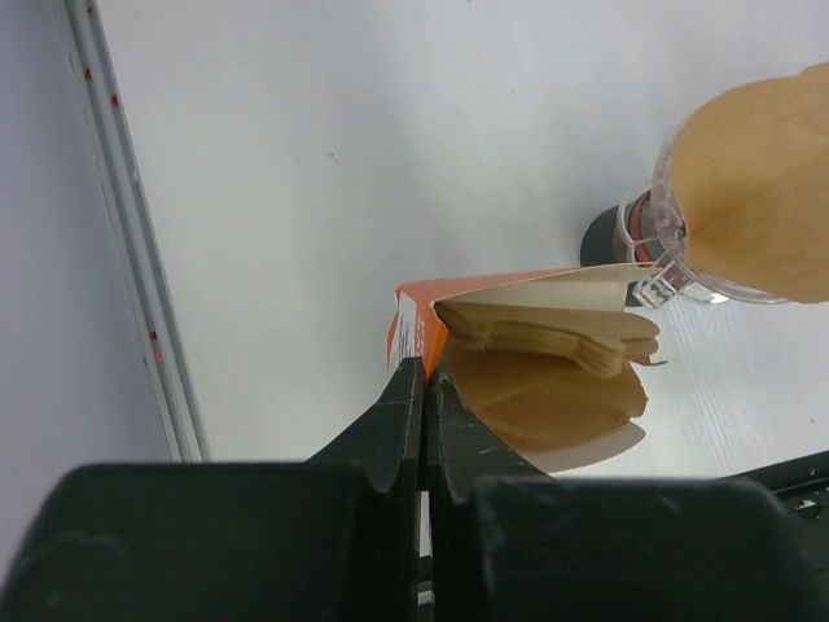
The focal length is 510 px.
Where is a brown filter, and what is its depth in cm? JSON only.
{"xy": [749, 169], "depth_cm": 22.9}
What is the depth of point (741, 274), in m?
0.223
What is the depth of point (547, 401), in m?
0.178
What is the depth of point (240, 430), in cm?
47.5
